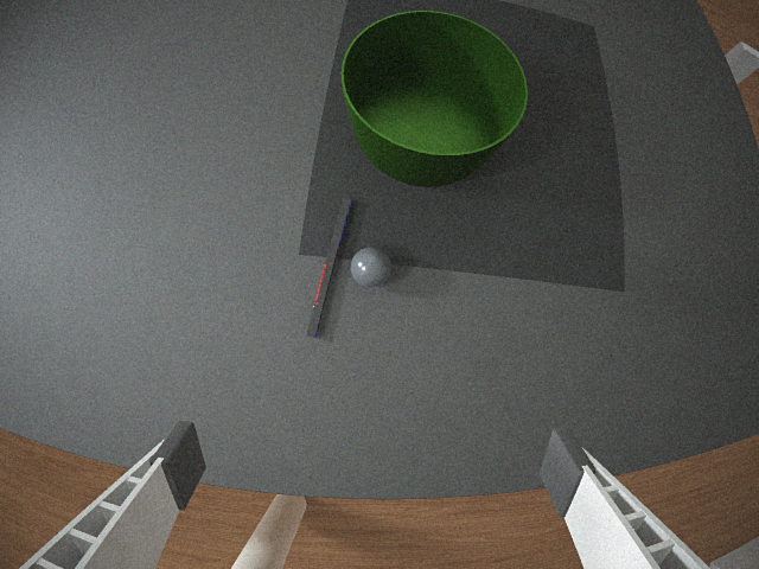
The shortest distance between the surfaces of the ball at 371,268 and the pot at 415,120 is 8 centimetres.
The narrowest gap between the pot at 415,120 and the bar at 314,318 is 5 centimetres.
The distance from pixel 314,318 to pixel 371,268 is 8 centimetres.
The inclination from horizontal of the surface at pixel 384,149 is 87 deg.
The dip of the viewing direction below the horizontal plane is 83 deg.
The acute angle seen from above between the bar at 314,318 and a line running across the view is 76 deg.
